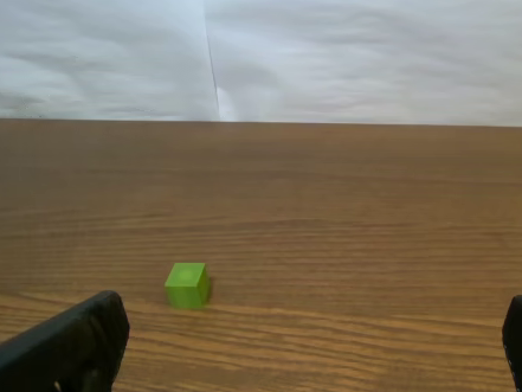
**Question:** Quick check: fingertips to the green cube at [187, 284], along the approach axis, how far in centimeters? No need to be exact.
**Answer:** 16 cm.

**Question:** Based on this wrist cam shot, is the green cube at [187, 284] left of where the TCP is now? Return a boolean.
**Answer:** True

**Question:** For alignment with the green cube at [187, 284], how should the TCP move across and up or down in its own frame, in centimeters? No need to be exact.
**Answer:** Left: 10 cm, then down: 13 cm.

